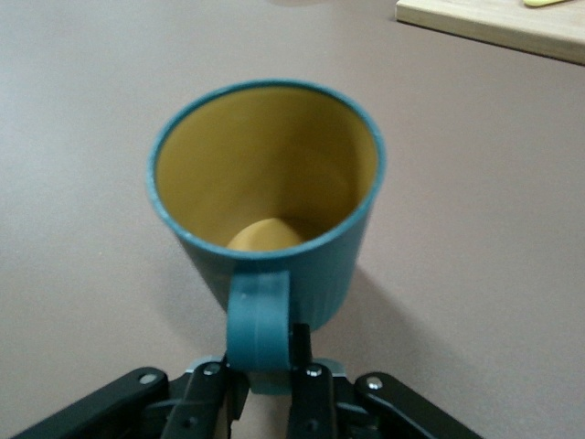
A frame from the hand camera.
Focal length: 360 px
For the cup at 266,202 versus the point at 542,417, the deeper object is the cup at 266,202.
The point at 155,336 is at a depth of 19.7 centimeters.
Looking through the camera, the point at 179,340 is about 19.3 centimeters away.
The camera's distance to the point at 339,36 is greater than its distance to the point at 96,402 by 26.6 centimeters.
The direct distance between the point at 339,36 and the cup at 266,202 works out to 25.6 centimeters.
